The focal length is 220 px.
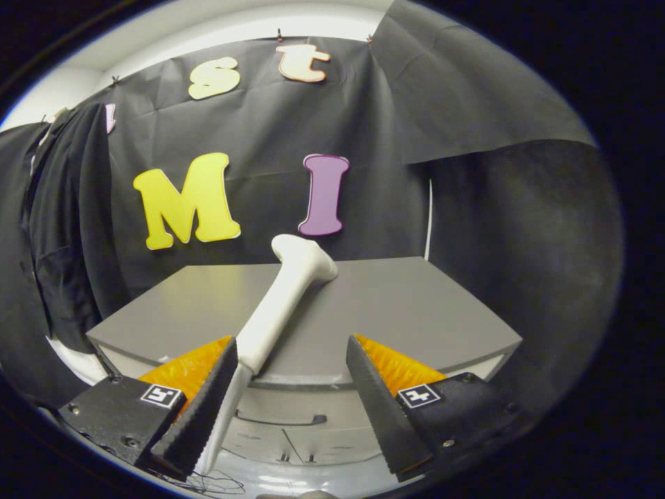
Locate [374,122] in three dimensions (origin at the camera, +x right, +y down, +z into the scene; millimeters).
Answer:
(177, -533, 686)

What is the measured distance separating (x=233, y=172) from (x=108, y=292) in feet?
2.594

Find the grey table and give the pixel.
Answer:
[401, 305]

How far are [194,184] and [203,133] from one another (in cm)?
23.4

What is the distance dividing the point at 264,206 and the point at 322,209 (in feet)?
0.656

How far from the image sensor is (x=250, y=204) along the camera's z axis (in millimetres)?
708

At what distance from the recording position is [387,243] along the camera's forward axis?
0.807 metres

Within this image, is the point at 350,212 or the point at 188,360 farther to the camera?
the point at 350,212

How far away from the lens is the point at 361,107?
66.6 cm

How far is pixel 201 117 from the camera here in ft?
1.936

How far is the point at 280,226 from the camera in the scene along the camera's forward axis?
0.746 meters

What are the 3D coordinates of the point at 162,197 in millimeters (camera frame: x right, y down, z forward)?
(-615, -228, 625)

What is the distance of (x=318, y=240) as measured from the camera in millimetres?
806

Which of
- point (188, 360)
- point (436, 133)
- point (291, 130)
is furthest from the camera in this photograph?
point (291, 130)

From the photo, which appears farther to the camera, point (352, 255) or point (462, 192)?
point (352, 255)

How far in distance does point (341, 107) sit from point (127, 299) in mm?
1274

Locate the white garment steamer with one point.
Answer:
(280, 305)

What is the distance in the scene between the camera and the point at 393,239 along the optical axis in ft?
2.627

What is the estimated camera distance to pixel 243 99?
602mm
